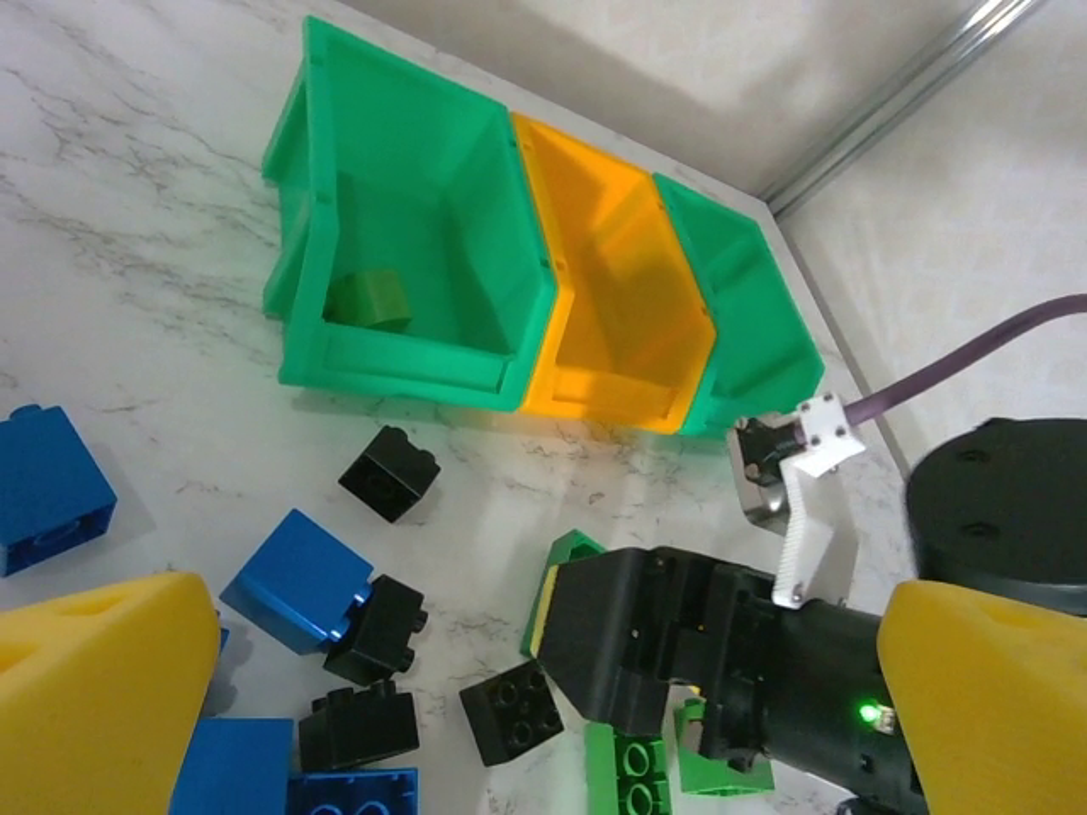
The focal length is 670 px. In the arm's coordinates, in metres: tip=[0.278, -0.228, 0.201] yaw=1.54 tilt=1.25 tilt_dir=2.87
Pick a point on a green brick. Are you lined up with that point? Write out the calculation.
Green brick: pixel (369, 301)
Spot straight below the gripper: (240, 763)
Gap right in the image ≈ 0.005 m
Gap up in the image ≈ 0.203 m
Image right, in the arm's axes = (cos(yaw), sin(yaw)) = (cos(1.54), sin(1.54)) = (0.031, 1.000)
Image up, in the arm's axes = (-sin(yaw), cos(yaw)) = (-1.000, 0.031)
Move = gap right × image right + gap up × image up = 0.005 × (0.031, 1.000) + 0.203 × (-1.000, 0.031) = (-0.203, 0.011) m
Goal = tip + move = (0.278, -0.228) + (-0.203, 0.011) = (0.075, -0.217) m
Length of the move = √((-0.203)² + 0.011²) = 0.203 m
Lined up (within 0.02 m)? 0.203 ≥ 0.02, so no
